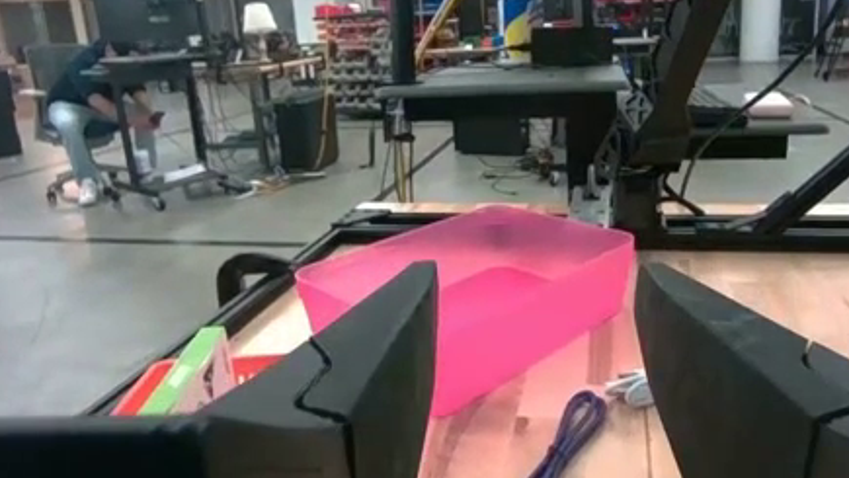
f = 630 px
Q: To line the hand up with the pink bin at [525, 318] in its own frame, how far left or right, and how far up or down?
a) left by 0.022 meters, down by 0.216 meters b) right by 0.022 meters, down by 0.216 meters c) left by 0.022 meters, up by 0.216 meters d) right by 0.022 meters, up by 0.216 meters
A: b) right by 0.022 meters, down by 0.216 meters
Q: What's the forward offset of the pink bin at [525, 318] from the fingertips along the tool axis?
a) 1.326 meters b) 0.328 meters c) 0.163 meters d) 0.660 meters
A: b) 0.328 meters
